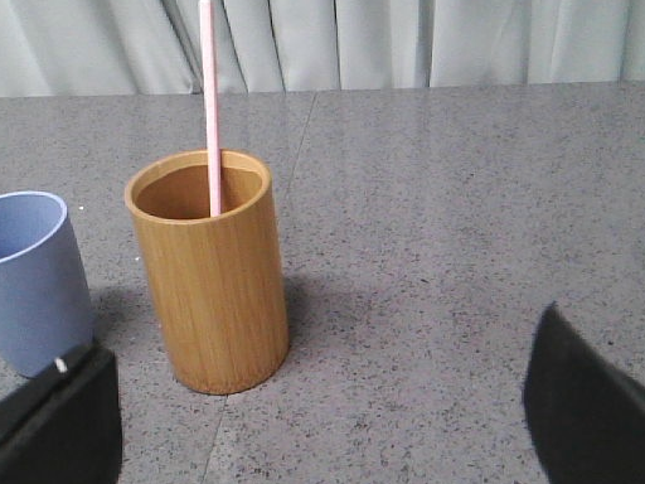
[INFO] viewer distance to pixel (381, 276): 0.471 metres.
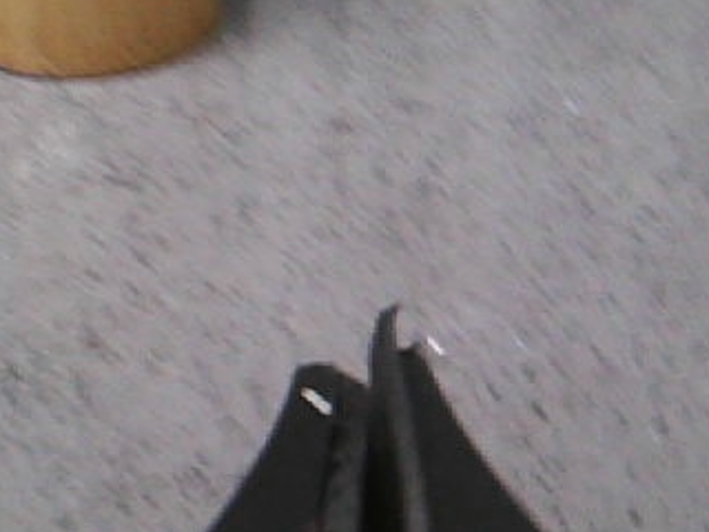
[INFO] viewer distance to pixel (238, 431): 0.217 metres.
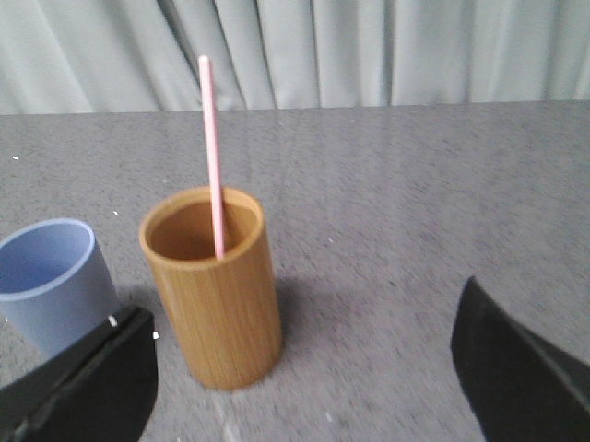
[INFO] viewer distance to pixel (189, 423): 0.328 metres.
